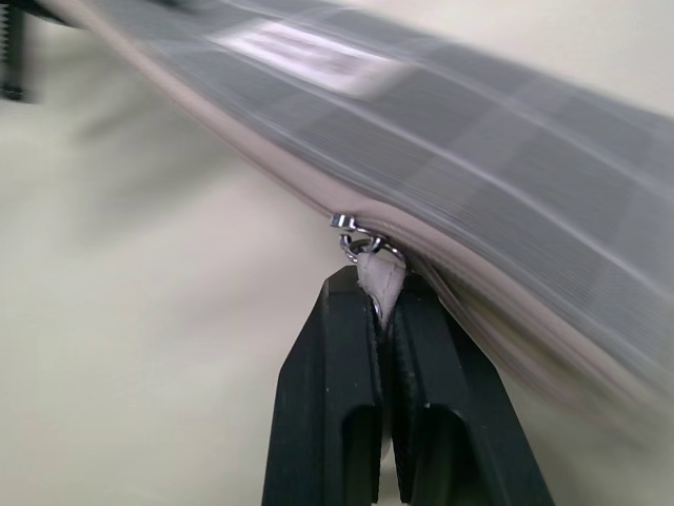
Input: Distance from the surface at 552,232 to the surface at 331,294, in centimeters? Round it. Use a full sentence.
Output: The distance of the surface at 331,294 from the surface at 552,232 is about 5 cm.
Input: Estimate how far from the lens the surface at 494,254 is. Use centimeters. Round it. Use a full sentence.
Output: Along the camera's viewing axis, the surface at 494,254 is 8 cm out.
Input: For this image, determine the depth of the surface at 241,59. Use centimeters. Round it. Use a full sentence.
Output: Seen from the camera, the surface at 241,59 lies at a depth of 12 cm.
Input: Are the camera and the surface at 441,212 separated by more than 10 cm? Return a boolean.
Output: False
